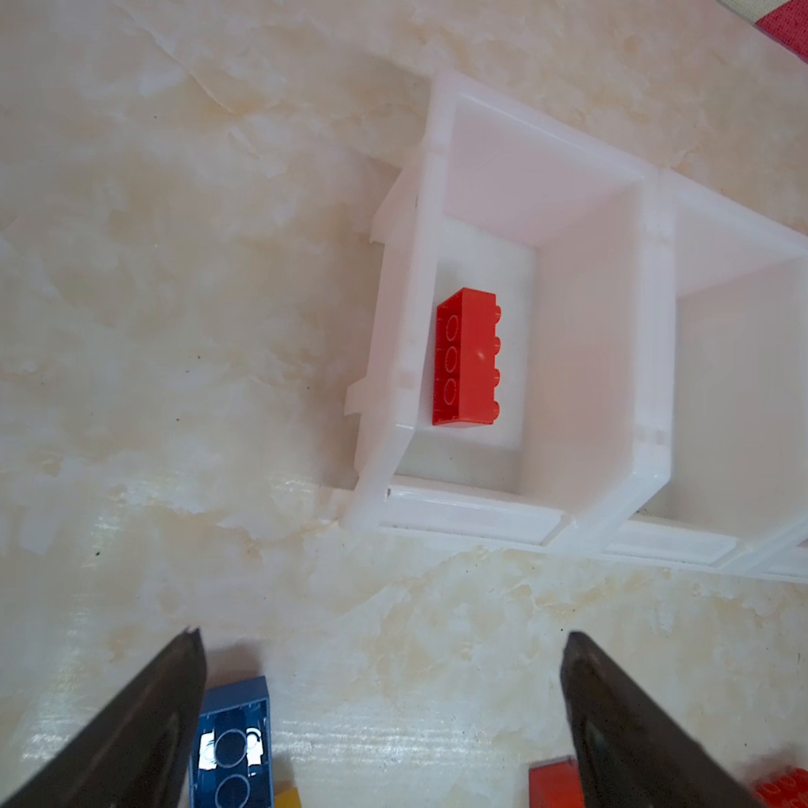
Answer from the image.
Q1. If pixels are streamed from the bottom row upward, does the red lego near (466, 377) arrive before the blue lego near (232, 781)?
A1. No

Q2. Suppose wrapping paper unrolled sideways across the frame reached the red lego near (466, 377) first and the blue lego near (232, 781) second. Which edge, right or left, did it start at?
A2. Right

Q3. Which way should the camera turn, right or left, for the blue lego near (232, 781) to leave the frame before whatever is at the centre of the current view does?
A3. Right

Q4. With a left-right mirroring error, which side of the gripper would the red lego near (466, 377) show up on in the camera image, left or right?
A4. Left

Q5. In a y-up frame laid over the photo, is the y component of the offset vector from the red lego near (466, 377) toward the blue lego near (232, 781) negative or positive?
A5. Negative

